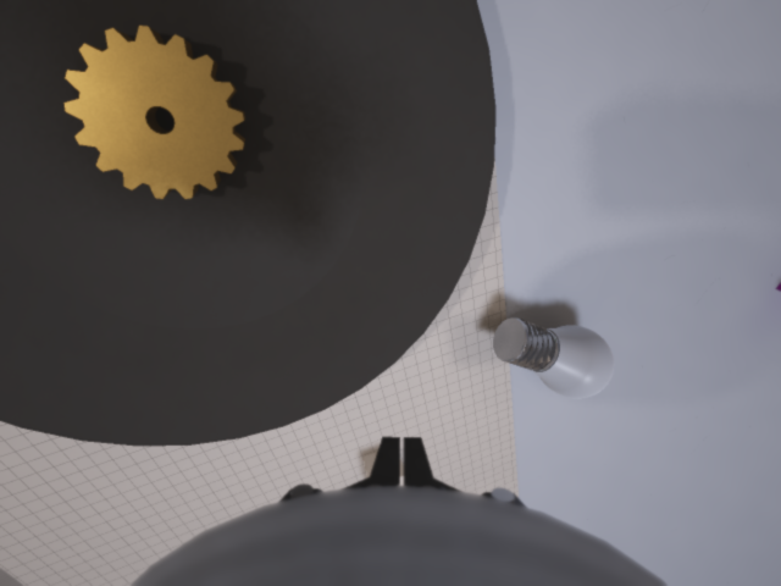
Is the bulb less than 90 mm from the gripper's fingertips?

no

How big is the sideways gap from the hand to the gear, and which way in millimeters?

91 mm left

how much distance between gripper fingers and the plate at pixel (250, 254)
Give it in millimeters.

112 mm

Robot: what's my move to the spot at pixel (463, 182) in my own frame, on all axes in millimeters?

26 mm right, 85 mm up, 74 mm forward

